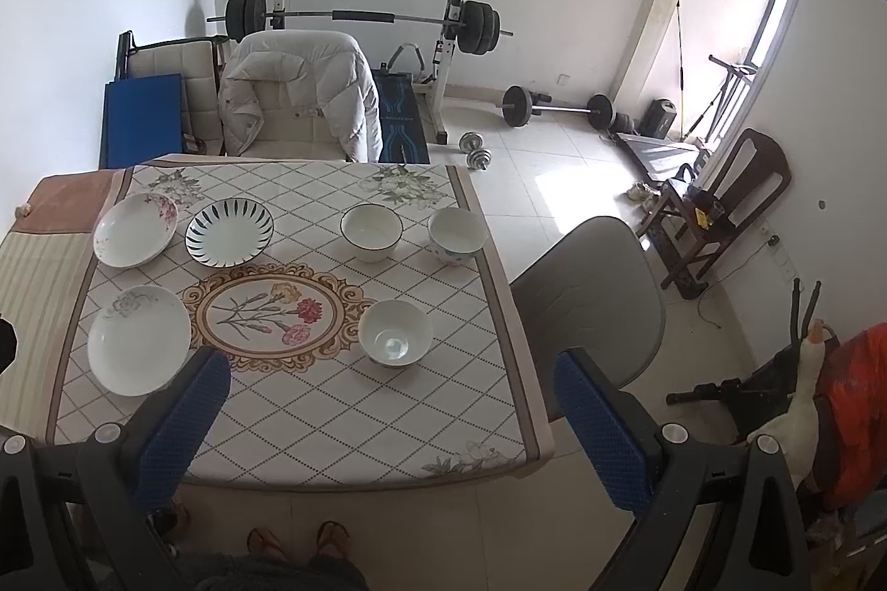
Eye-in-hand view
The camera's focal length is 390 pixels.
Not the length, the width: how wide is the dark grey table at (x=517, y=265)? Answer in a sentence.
I can't find the dark grey table in this picture.
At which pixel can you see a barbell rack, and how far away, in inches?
(x=362, y=17), 73.4 in
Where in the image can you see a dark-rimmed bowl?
(x=371, y=231)
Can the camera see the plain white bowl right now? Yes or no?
yes
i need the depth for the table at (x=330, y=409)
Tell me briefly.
21.4 in.
